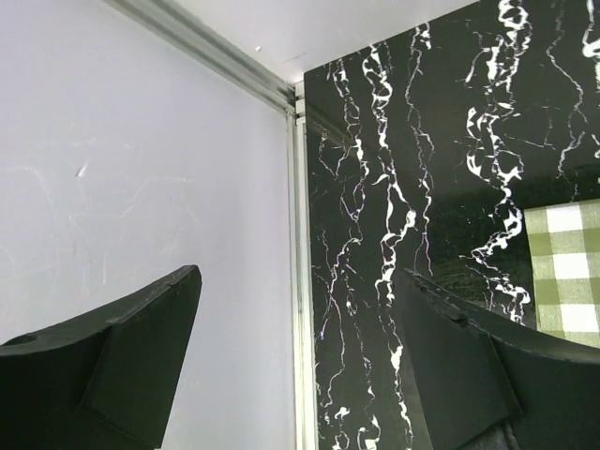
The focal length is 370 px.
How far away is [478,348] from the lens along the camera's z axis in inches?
3.22

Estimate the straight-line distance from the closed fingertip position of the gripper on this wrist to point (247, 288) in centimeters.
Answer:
33.5

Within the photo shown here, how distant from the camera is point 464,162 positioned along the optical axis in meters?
0.406

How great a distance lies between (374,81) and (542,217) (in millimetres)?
267

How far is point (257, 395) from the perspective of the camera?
1.515 ft

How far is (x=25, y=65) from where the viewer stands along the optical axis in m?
0.289

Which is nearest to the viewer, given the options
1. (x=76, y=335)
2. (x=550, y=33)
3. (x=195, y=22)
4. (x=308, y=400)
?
(x=76, y=335)

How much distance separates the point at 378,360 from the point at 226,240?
234mm

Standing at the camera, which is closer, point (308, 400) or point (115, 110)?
point (115, 110)

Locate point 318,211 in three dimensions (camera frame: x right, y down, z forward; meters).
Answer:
(0.023, -0.024, 0.506)

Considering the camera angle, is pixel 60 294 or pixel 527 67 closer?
pixel 60 294

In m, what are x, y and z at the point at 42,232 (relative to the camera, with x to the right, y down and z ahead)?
(-0.205, 0.004, 0.286)

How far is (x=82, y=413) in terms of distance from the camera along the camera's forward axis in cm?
6.9

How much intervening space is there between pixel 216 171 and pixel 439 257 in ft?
0.928

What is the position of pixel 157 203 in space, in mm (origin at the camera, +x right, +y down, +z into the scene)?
(-149, -25, 377)

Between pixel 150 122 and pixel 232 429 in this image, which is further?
pixel 232 429

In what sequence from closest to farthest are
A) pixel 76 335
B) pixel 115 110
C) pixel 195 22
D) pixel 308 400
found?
pixel 76 335 → pixel 115 110 → pixel 195 22 → pixel 308 400

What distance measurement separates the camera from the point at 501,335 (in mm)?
81

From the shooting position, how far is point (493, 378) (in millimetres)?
76

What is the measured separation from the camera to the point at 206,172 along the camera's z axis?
439 mm

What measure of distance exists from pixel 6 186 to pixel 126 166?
0.101m

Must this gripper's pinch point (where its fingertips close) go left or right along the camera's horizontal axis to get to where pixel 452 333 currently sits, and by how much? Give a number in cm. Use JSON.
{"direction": "right", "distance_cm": 4.2}

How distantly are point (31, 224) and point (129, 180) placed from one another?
0.314 ft

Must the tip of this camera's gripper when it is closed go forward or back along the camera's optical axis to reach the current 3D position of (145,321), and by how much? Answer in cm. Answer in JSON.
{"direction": "back", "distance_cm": 5.3}

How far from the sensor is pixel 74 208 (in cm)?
30.9

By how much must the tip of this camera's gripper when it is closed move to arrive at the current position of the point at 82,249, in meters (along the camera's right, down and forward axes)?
(-0.186, -0.001, 0.161)

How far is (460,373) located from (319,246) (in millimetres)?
408
